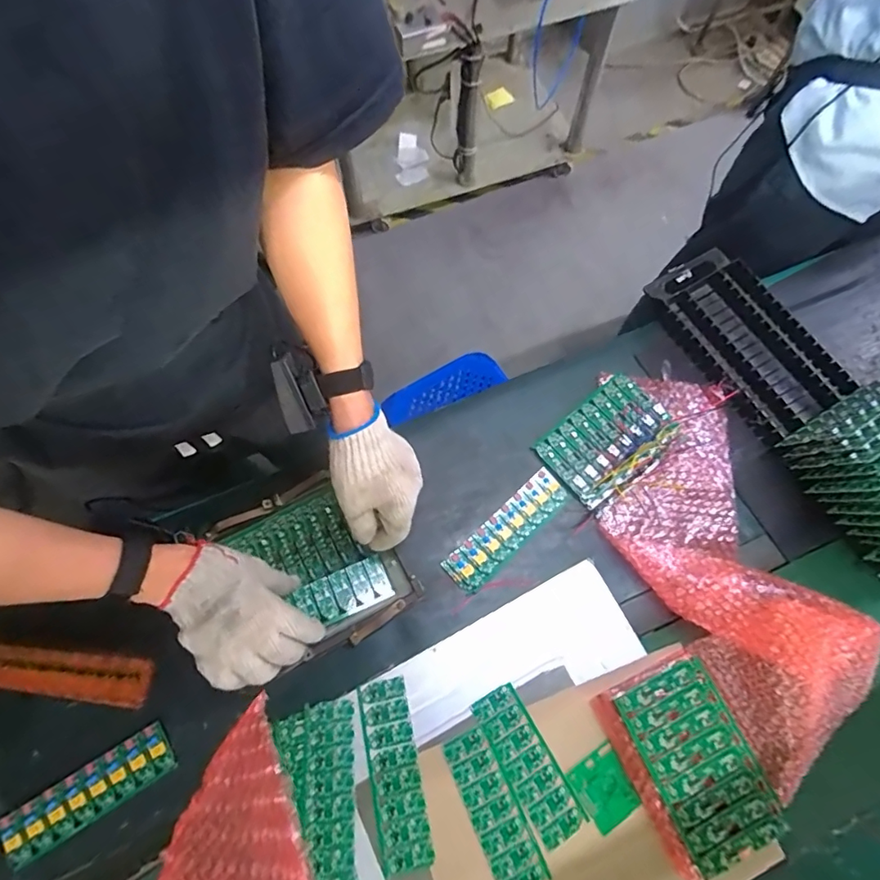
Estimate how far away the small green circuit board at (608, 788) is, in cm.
48.8
